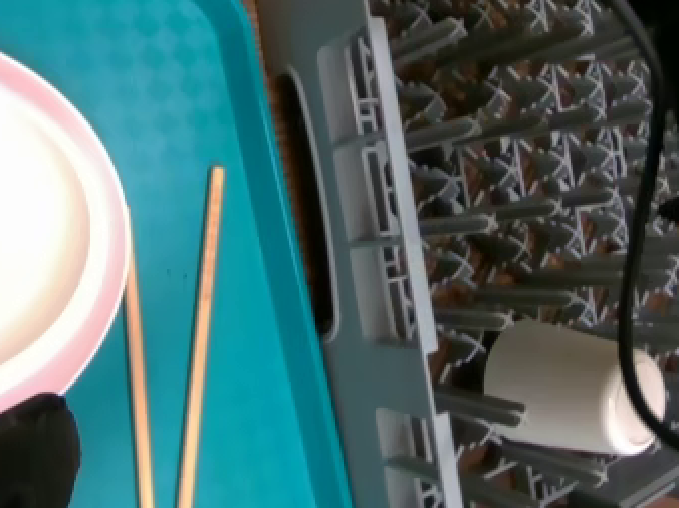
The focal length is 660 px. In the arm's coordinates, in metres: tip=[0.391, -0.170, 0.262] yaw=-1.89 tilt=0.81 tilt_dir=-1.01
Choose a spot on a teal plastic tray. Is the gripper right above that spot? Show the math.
Teal plastic tray: at (117, 19)
Where the gripper would land: (88, 328)
Offset right in the image ≈ 0.006 m
Offset up in the image ≈ 0.158 m
Image right, in the arm's axes = (cos(yaw), sin(yaw)) = (cos(-1.89), sin(-1.89)) = (-0.314, -0.949)
Image up, in the arm's axes = (-sin(yaw), cos(yaw)) = (0.949, -0.314)
Move = offset right × image right + offset up × image up = 0.006 × (-0.314, -0.949) + 0.158 × (0.949, -0.314) = (0.148, -0.055) m
Target = tip + move = (0.391, -0.170) + (0.148, -0.055) = (0.539, -0.225) m
Distance to move = √(0.148² + (-0.055)²) = 0.158 m
Lined up (within 0.02 m)? 0.158 ≥ 0.02, so no
